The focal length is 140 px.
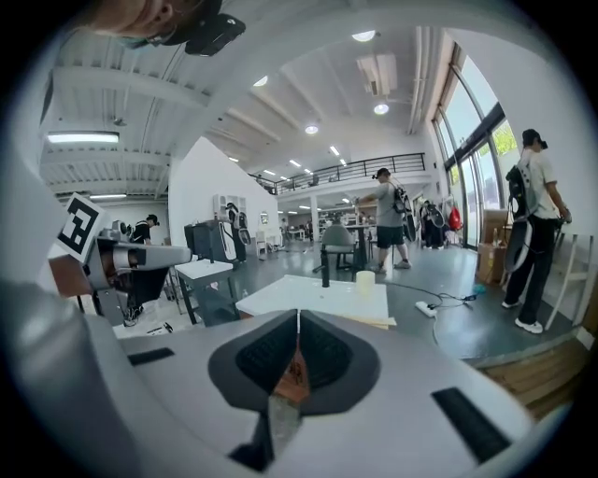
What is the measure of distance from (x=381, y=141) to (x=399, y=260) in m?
5.66

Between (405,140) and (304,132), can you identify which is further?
(304,132)

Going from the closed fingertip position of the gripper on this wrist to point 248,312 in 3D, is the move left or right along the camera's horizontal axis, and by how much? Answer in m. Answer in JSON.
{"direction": "left", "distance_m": 0.223}

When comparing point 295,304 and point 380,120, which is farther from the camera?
point 380,120

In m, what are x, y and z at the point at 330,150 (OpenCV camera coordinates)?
(1.556, -4.949, 6.853)

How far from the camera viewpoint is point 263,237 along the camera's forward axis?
465.0 centimetres

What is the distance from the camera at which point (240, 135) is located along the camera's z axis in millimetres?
6101

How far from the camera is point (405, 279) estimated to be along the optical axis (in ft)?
5.43

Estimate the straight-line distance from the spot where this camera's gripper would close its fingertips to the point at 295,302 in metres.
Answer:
0.57

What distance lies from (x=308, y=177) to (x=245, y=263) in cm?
606.3

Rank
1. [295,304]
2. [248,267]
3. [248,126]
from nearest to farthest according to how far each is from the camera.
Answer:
[295,304], [248,267], [248,126]

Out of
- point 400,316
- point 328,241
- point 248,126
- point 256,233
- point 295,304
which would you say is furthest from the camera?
point 248,126

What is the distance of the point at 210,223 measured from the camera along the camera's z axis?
233.2 centimetres

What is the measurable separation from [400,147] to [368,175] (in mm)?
1929

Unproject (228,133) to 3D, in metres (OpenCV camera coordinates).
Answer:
(-3.782, -5.521, 5.721)

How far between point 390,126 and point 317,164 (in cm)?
460.9

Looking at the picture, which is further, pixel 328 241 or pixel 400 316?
pixel 328 241

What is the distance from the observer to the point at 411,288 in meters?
1.40

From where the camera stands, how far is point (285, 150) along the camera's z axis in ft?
23.88

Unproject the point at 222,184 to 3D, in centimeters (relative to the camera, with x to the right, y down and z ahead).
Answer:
(-230.5, -165.2, 362.3)

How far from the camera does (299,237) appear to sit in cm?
740.8

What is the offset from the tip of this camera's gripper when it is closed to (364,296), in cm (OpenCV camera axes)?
(29.2, 19.9, 47.5)

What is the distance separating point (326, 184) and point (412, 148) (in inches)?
166.85

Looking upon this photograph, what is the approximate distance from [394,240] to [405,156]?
5.39 m

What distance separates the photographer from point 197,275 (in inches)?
40.99

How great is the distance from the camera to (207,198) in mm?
3217

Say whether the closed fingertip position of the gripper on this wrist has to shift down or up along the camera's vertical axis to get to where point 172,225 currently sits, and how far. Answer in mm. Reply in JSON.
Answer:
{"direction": "up", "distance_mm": 341}
